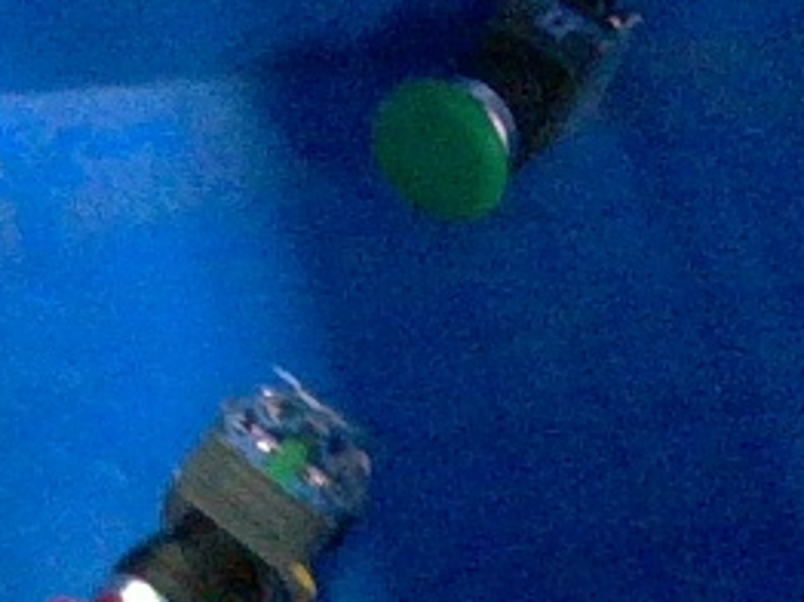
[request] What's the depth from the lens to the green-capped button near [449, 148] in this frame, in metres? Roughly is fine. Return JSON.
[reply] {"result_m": 0.29}
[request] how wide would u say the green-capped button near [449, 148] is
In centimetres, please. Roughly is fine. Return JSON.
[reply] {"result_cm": 3}
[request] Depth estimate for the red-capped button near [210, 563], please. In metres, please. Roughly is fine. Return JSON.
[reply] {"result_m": 0.24}
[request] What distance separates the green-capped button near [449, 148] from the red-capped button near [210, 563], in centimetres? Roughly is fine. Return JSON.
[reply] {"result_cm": 12}
